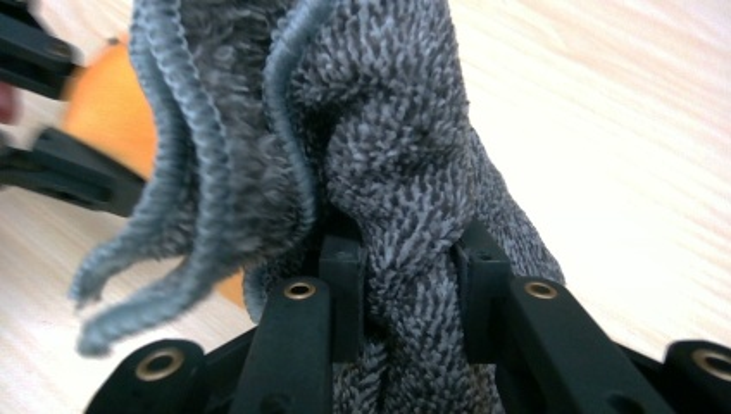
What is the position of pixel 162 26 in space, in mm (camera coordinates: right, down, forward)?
(-38, -34, 71)

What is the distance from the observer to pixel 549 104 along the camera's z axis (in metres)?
0.233

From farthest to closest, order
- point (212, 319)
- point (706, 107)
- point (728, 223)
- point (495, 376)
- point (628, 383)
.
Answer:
point (706, 107)
point (728, 223)
point (212, 319)
point (495, 376)
point (628, 383)

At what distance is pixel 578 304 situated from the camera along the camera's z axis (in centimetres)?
6.6

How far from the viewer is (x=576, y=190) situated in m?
0.212

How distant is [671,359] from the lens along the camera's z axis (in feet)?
0.193

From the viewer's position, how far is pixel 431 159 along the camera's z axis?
7.7 cm

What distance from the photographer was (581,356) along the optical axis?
0.175 feet

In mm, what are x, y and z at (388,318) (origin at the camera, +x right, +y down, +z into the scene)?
(5, 23, 79)

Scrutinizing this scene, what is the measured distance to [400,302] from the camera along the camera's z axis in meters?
0.078

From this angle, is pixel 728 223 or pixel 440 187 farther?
pixel 728 223

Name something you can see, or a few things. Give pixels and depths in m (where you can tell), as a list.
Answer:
- orange plush (107, 99)
- grey cloth (380, 163): 0.075 m

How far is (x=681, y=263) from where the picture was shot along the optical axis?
0.199m

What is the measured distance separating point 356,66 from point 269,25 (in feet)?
0.069

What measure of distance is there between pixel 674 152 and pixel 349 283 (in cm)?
24.7

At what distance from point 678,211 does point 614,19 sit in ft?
0.470
